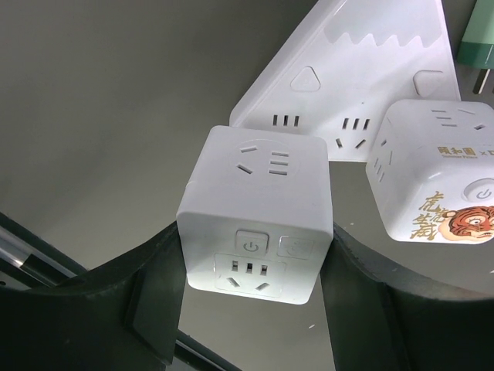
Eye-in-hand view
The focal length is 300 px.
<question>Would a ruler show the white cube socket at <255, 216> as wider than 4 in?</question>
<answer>No</answer>
